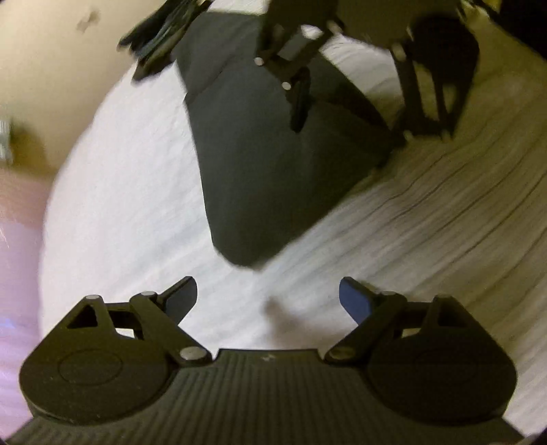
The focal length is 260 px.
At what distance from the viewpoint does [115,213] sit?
1.316ft

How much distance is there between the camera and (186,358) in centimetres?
6.1

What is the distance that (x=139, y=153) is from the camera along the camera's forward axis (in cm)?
41.8

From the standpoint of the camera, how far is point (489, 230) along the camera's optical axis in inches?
4.55

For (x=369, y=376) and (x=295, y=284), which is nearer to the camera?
(x=369, y=376)

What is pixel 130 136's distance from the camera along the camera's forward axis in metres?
0.49

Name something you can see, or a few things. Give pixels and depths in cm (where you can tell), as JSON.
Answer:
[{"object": "white bed sheet", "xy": [120, 205], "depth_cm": 40.1}, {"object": "beige wall", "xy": [51, 68]}, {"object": "dark grey garment", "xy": [274, 164]}]

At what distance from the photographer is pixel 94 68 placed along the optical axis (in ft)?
3.46

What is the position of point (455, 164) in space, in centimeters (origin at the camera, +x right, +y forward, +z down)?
(12.5, 13.8, -4.4)

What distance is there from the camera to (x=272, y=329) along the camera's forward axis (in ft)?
0.62

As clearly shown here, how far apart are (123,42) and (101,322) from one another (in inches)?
33.86

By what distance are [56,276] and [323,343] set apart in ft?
2.69

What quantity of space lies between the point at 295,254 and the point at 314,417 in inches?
6.10

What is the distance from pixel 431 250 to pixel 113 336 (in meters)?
0.17

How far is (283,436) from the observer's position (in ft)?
0.12

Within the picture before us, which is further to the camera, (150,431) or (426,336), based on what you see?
(426,336)

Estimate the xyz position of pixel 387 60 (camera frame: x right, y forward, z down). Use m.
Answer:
(0.112, 0.191, -0.165)

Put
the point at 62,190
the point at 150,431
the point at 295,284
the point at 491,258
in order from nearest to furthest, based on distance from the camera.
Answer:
the point at 150,431
the point at 491,258
the point at 295,284
the point at 62,190
